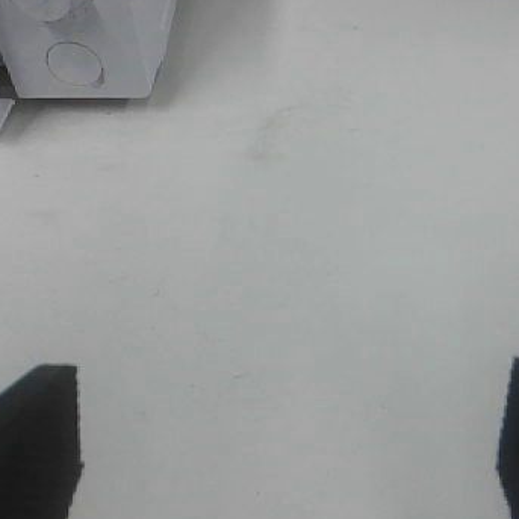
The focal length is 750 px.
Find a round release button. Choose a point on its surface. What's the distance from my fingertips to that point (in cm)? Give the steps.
Where the fingertips would meet: pixel (291, 416), depth ≈ 12.0 cm
Round release button: pixel (73, 64), depth ≈ 50.0 cm
Forward = object depth − fingertip depth = 50.0 − 12.0 = 38.0 cm
Right of the fingertips ≈ -14.3 cm
Down from the fingertips ≈ -13.4 cm
Distance = √(forward² + right² + down²) = √(38.0² + (-14.3)² + (-13.4)²) = 42.8 cm
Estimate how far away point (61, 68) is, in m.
0.504
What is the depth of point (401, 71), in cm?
56.4
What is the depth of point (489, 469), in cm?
36.6
